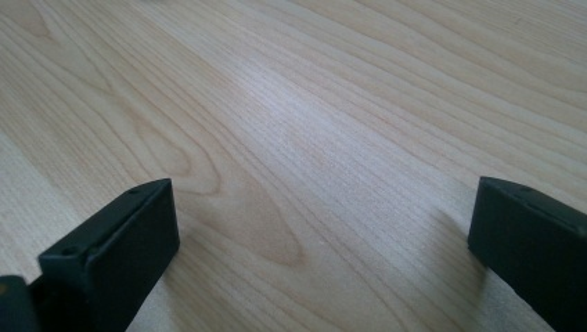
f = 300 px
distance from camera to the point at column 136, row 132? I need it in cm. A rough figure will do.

About 12 centimetres from the camera.

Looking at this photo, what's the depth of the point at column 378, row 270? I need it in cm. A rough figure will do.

The point at column 378, row 270 sits about 9 centimetres away.

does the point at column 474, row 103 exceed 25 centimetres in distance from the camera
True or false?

false

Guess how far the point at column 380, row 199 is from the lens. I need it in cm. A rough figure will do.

Somewhere near 10 centimetres.

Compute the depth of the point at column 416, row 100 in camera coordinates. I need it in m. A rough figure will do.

Looks like 0.12 metres.

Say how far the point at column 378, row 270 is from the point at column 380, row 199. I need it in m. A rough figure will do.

Around 0.02 metres.

